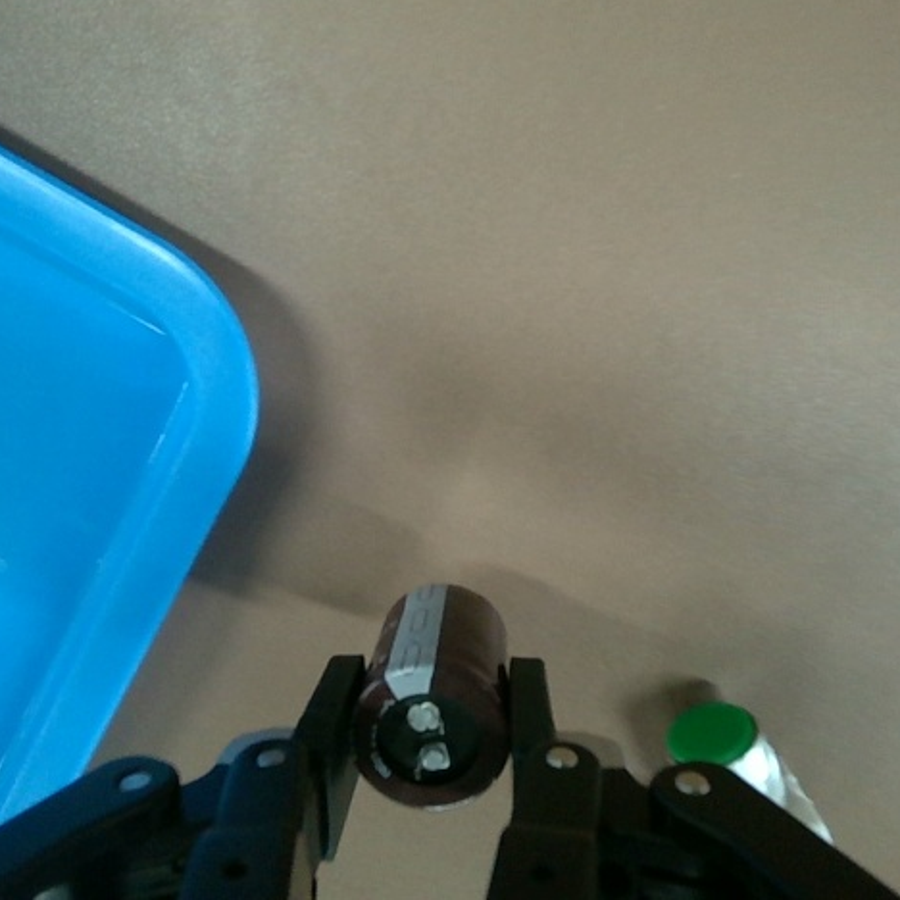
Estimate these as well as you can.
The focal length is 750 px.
[request] Teleop here, how wide is the capacitor at [437, 670] so I can set the jaws? (Unit: cm)
[reply] roughly 2.8 centimetres
[request] Longest visible extent of the capacitor at [437, 670]? (Unit: cm)
[reply] Somewhere around 4.8 centimetres.
[request] Which of these two is further from the camera: the capacitor at [437, 670], the blue tray at [14, 477]?
[reply] The blue tray.
